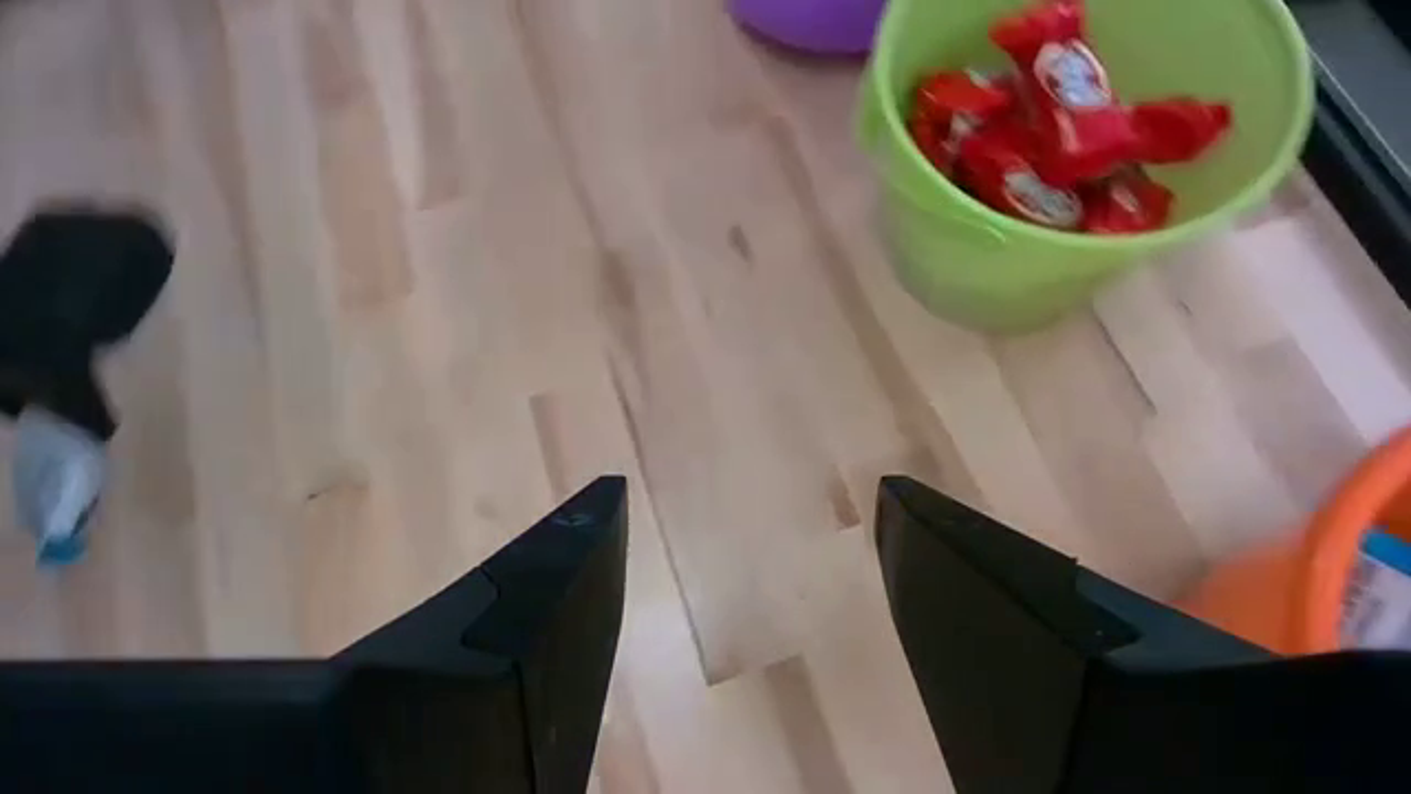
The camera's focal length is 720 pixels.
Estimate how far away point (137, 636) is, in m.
0.342
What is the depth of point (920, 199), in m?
0.254
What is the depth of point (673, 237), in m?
0.379
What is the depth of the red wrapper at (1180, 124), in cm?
27.0
